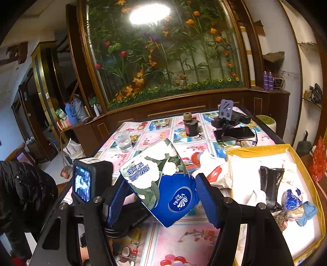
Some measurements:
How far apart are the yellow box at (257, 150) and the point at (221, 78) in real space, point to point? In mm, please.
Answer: 1271 millimeters
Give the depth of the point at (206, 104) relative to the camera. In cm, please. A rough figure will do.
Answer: 130 centimeters
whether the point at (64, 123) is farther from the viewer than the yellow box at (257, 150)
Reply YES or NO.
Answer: YES
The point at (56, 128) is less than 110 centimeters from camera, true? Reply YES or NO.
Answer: NO
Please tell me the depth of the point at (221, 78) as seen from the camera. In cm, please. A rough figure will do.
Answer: 121 centimeters
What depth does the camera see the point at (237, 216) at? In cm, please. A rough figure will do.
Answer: 6 centimeters
